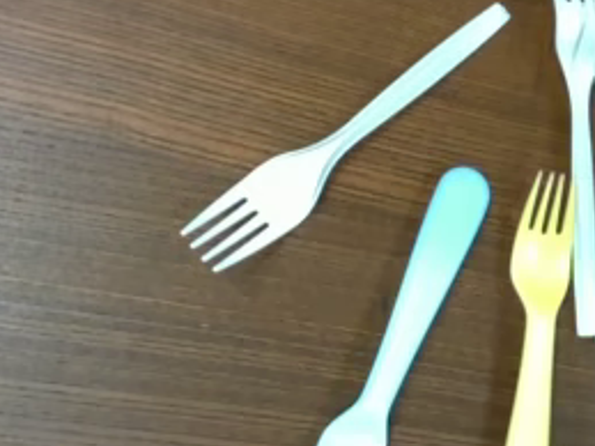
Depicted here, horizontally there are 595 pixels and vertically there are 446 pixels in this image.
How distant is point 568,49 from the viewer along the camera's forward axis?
0.304m

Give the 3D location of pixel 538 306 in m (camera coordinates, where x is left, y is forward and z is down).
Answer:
(-0.097, 0.290, 0.034)

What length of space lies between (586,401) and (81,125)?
0.225 metres

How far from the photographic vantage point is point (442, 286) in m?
0.288

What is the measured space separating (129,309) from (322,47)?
0.127 metres

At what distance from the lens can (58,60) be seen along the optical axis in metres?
0.297

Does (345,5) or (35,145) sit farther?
(345,5)

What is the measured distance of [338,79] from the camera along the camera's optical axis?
0.305 metres

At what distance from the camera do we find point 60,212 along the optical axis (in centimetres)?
28.7

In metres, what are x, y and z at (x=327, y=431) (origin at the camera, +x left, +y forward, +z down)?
(-0.012, 0.276, 0.078)

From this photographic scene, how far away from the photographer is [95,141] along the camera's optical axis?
0.959 ft

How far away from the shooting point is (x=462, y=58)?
0.309 m

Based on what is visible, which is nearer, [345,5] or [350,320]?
[350,320]

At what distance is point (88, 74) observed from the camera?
0.973ft

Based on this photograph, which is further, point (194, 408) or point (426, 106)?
point (426, 106)

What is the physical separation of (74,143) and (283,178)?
0.078 metres

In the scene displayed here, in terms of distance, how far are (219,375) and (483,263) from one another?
113mm

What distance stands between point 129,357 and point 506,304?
147 millimetres

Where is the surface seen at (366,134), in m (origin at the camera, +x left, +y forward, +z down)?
(-0.028, 0.301, -0.035)

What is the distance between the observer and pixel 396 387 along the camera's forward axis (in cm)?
28.1

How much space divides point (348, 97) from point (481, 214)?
2.80 inches
